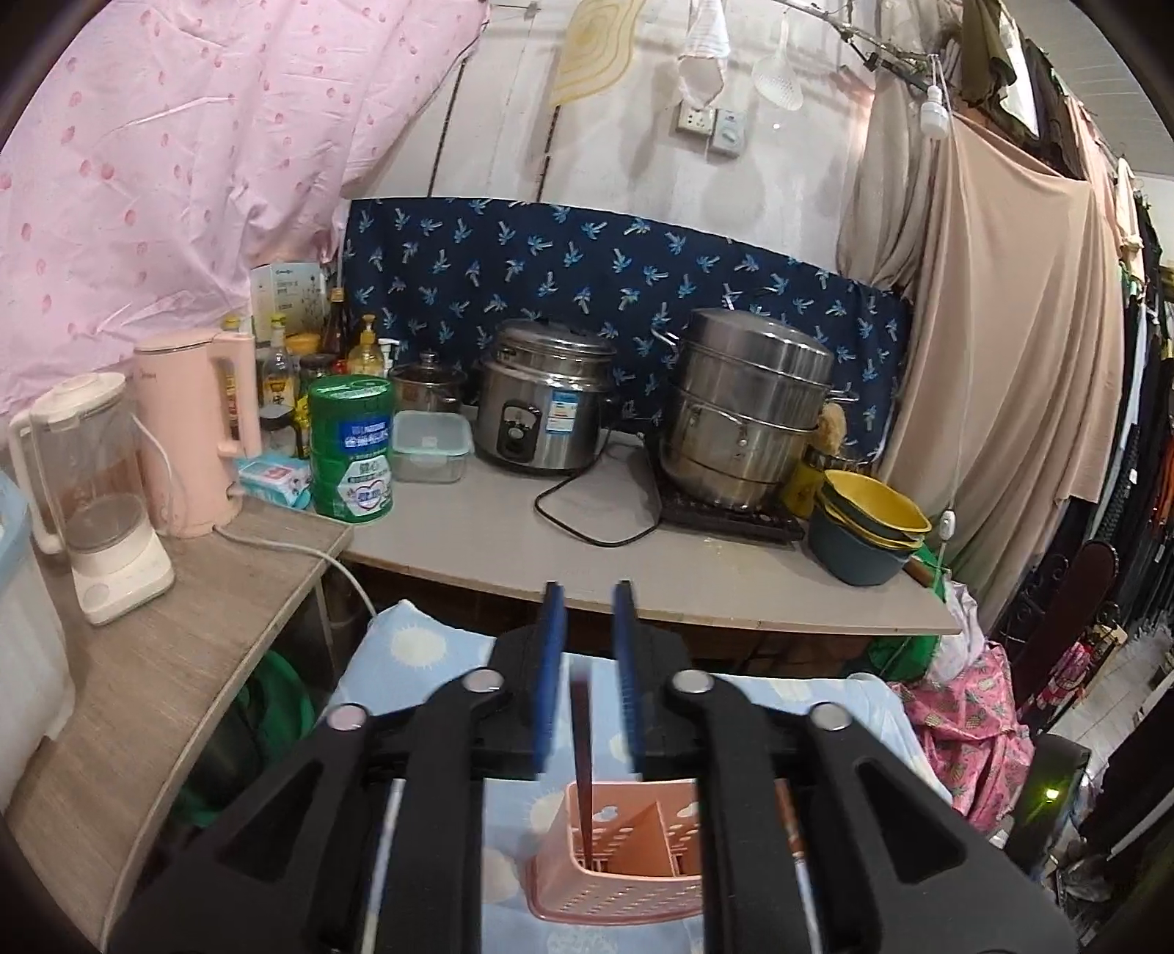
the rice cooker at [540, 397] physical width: 8.7 in
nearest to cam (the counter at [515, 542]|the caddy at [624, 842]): the caddy
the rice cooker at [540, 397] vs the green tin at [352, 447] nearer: the green tin
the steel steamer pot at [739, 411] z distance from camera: 26.9 in
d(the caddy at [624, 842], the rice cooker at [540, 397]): 25.8 in
